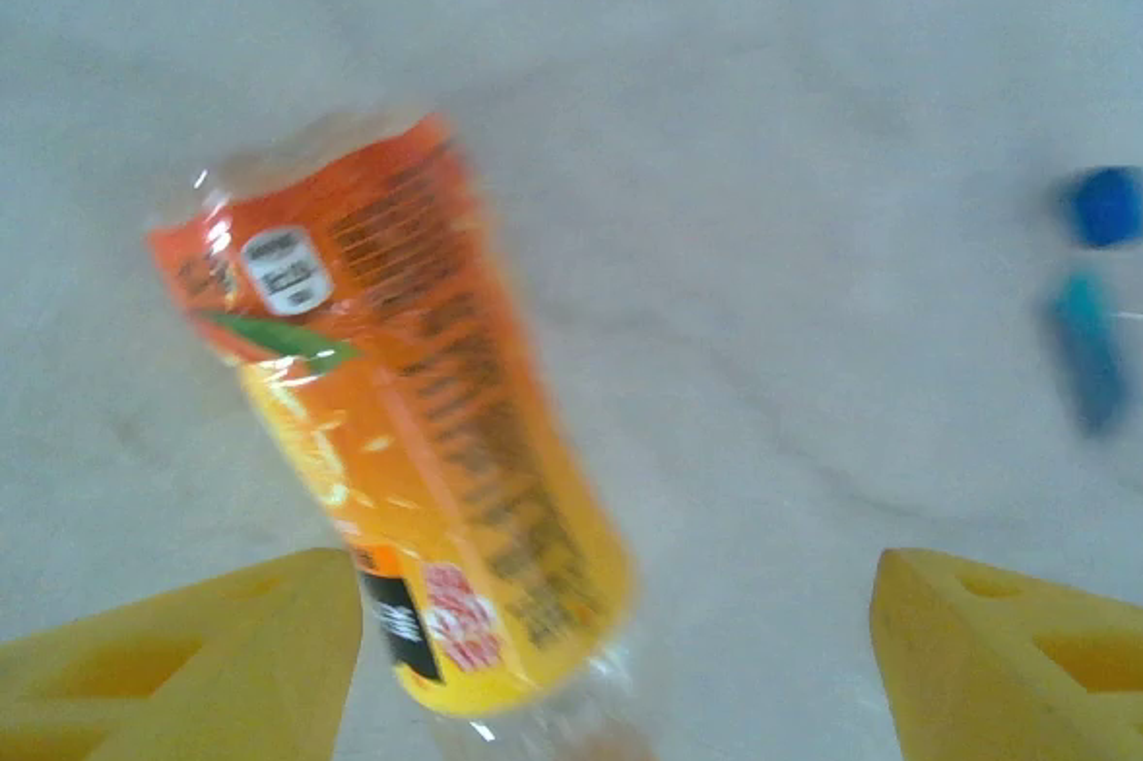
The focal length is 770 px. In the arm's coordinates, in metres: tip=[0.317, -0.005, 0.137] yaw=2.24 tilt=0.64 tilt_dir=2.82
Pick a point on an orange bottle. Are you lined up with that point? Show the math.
Orange bottle: pixel (410, 437)
Where the gripper would land, going straight down: (441, 452)
Error right in the picture: about -0.006 m
Error up in the picture: about 0.004 m
Picture right, in the arm's axes = (cos(yaw), sin(yaw)) = (cos(2.24), sin(2.24)) = (-0.620, 0.784)
Picture up, in the arm's axes = (-sin(yaw), cos(yaw)) = (-0.784, -0.620)
Move = error right * picture right + error up * picture up = -0.006 * (-0.620, 0.784) + 0.004 * (-0.784, -0.620) = (0.001, -0.007) m
Goal = tip + move = (0.317, -0.005) + (0.001, -0.007) = (0.318, -0.012) m
Length of the move = sqrt(0.001^2 + (-0.007)^2) = 0.007 m
Lined up (within 0.02 m)? 0.007 < 0.02, so yes
